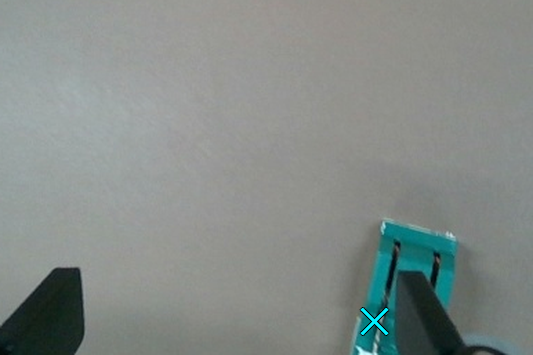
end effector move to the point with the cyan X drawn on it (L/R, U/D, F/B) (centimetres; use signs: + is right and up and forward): (6.6, -6.9, 11.9)
